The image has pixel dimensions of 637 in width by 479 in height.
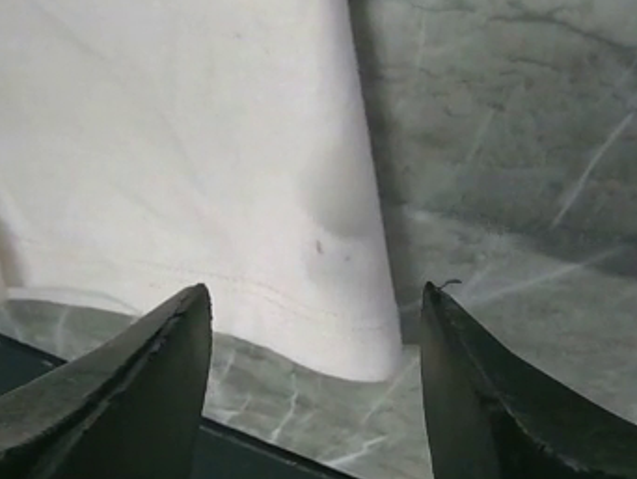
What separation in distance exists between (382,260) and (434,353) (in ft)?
0.17

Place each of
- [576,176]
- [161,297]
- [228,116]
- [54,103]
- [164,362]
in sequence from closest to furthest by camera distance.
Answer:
[164,362] → [576,176] → [228,116] → [54,103] → [161,297]

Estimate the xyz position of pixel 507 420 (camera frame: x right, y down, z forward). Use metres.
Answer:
(0.021, 0.020, 0.082)

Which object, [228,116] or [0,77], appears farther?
[0,77]

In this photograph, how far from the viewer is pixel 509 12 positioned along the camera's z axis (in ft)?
0.44

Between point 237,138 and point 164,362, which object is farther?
point 237,138

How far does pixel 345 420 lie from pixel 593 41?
0.14 m

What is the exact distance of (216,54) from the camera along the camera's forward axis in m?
0.17

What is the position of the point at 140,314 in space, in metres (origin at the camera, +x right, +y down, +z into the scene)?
(-0.058, 0.024, 0.240)

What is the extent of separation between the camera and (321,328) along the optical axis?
19.0 centimetres

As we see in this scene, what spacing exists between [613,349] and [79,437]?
5.14 inches

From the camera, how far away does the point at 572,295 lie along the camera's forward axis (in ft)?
0.54

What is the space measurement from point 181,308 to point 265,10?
66mm

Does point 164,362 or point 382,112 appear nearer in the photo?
point 164,362

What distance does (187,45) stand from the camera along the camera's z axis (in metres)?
0.17

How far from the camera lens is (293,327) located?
19.6 cm

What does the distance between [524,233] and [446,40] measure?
0.05m

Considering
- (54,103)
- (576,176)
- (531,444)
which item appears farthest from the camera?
(54,103)

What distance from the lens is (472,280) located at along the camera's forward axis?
17.5cm

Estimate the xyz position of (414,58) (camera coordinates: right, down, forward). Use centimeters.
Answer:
(2.0, -3.7, 14.8)

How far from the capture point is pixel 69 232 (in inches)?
9.16

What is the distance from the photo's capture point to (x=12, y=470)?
64 mm

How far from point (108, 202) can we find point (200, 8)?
0.08m
